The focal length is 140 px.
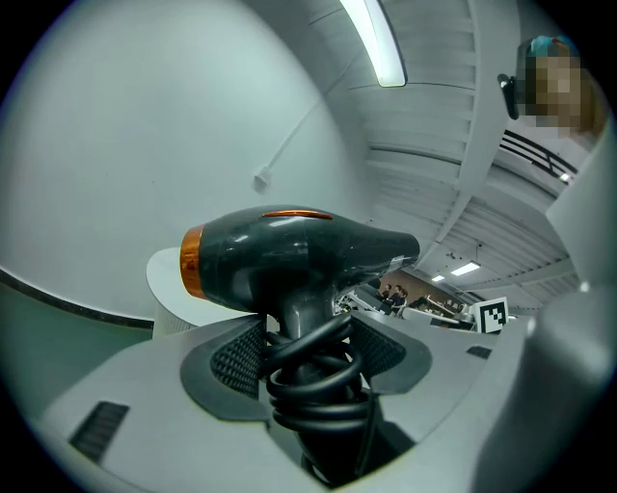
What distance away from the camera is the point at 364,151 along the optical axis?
1.561 m

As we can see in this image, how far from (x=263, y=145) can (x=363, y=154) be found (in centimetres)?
135.4

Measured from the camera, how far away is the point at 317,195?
1.315 m

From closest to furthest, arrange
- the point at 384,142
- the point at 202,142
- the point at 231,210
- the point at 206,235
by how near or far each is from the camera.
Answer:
the point at 206,235 < the point at 202,142 < the point at 231,210 < the point at 384,142

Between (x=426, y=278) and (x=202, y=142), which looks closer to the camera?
(x=202, y=142)

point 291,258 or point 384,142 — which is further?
point 384,142

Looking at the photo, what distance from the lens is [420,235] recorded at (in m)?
2.883

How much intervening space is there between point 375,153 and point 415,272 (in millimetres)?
4843

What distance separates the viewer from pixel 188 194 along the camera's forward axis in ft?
2.004

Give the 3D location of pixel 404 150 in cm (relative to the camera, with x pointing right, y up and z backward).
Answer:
(111.6, 110.4, -134.1)

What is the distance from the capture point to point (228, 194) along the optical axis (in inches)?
30.27

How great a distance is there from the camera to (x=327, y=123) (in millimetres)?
1012

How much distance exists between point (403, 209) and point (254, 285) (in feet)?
10.176

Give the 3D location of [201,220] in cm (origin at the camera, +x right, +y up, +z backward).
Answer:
(-61.0, 13.8, -71.8)

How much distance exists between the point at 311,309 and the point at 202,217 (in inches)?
34.86

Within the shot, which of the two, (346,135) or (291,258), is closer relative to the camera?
(291,258)

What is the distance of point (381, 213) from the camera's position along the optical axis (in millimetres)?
3123

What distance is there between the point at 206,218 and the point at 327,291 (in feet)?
2.921

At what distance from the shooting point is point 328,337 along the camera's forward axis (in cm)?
8.7

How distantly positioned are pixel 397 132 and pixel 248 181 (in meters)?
1.590

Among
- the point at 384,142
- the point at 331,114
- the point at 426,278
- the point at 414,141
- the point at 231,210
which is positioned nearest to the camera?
the point at 231,210

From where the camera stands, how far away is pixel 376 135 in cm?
137.0

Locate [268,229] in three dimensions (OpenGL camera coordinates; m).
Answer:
(-0.028, 0.011, -0.099)
